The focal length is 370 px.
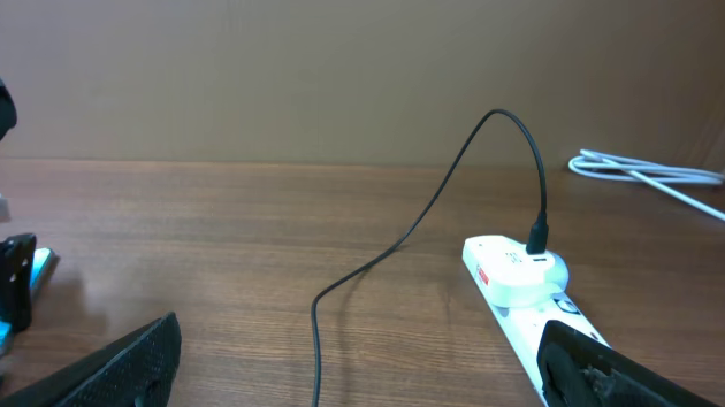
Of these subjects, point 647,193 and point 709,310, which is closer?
point 709,310

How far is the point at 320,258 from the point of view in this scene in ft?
1.318

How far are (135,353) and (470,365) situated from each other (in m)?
0.263

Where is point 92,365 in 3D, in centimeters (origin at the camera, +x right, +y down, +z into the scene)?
(-4.9, 2.9, 6.7)

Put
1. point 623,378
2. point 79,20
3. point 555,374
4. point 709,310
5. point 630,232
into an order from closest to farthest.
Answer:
point 623,378 → point 555,374 → point 709,310 → point 630,232 → point 79,20

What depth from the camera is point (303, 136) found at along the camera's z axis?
1.991 feet

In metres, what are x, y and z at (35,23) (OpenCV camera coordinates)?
(-0.478, -0.263, 0.536)

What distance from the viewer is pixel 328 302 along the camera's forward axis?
1.124 feet

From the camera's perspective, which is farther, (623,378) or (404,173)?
(404,173)

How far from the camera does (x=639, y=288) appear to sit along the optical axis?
36.1 cm

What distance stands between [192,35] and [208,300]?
1.310ft

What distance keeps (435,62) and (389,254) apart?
305 millimetres

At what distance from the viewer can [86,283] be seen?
0.363 m

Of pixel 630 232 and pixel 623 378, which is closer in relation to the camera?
pixel 623 378

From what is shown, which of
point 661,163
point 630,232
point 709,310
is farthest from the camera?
point 661,163

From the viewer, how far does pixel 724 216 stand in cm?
47.1

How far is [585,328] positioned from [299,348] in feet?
0.715

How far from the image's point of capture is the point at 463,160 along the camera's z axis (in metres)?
0.617

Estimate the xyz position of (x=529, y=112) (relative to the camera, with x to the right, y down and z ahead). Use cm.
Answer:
(25.9, -14.1, 57.4)

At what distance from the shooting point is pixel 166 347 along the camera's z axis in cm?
8.8

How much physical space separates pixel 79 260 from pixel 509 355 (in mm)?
436

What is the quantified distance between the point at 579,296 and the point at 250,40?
1.719 feet

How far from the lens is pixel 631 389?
0.211 feet
